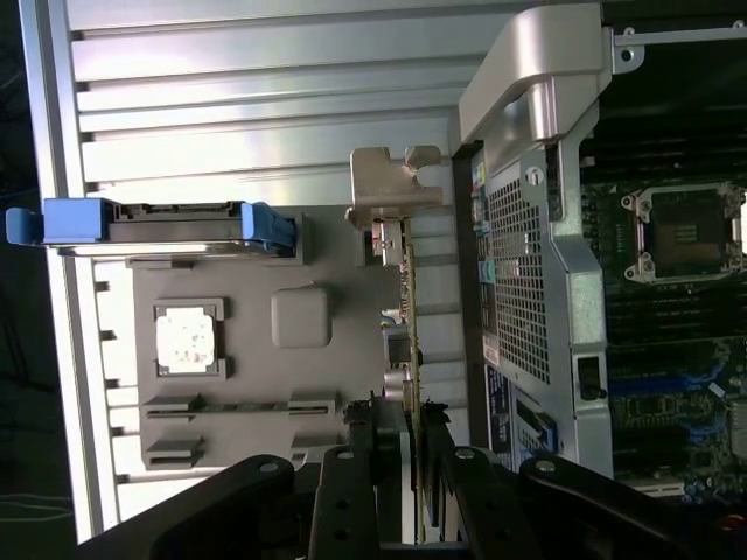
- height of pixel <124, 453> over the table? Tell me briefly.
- Its height is 0.0 cm.
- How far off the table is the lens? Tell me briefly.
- The camera is at 36.6 cm.
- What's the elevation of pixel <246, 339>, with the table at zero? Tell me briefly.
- Its height is 0.0 cm.
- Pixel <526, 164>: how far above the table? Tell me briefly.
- It's 14.5 cm up.
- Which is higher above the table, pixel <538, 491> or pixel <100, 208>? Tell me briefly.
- It's pixel <538, 491>.
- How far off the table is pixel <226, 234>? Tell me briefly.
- It's 15.0 cm up.
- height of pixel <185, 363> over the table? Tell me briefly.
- Its height is 1.7 cm.
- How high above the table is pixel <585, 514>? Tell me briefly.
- Its height is 27.6 cm.
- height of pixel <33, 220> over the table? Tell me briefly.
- It's 16.0 cm up.
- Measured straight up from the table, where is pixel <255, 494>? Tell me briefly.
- Its height is 27.5 cm.
